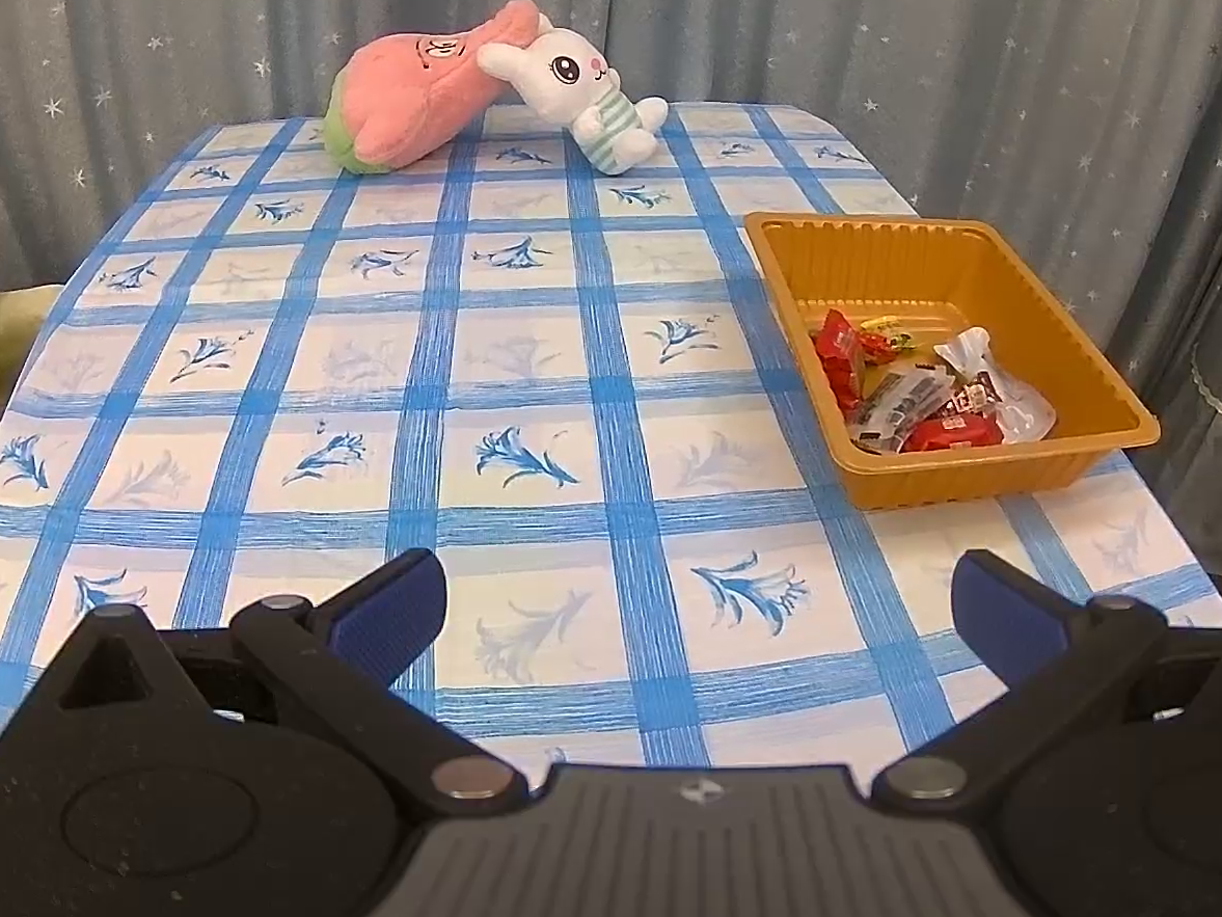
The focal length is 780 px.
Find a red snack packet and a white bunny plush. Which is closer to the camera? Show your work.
Red snack packet: at (838, 350), depth ≈ 46.9 cm
White bunny plush: at (562, 73), depth ≈ 67.1 cm
Compare the depths: 46.9 < 67.1
Closer to the camera: red snack packet
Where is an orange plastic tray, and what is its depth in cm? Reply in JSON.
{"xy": [937, 274], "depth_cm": 60.8}
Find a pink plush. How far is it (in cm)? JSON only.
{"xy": [406, 91], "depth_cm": 65.7}
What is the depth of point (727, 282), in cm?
61.2
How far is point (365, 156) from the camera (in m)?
0.635
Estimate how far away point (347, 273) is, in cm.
56.9
